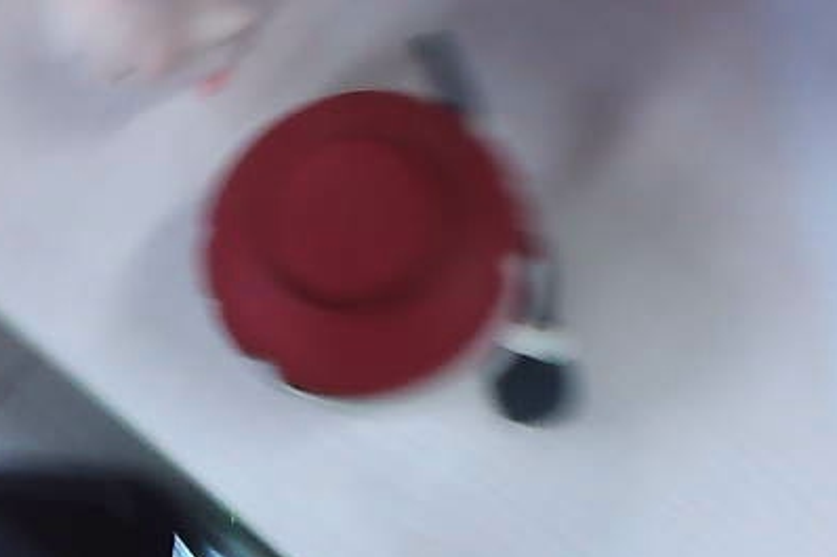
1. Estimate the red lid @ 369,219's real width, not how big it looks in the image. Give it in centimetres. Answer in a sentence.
The width of the red lid @ 369,219 is 6.1 cm.
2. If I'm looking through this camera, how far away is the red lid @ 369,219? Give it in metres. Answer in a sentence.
From the lens, the red lid @ 369,219 is about 0.179 m away.
